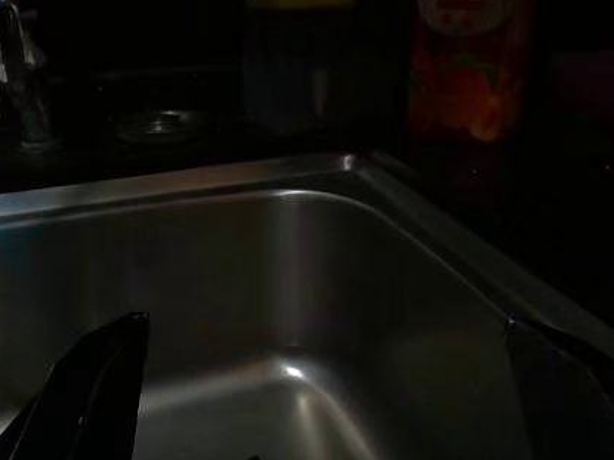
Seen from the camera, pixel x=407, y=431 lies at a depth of 17.3 in.
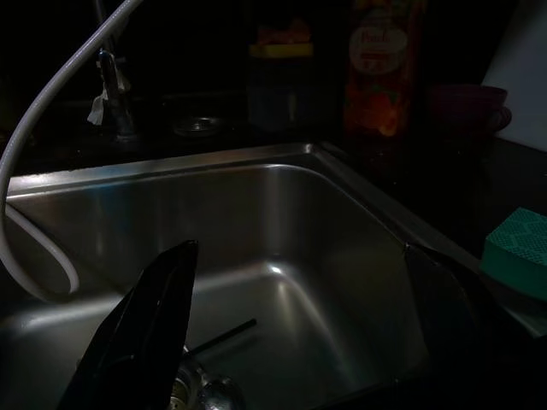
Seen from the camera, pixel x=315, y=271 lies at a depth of 19.5 in.
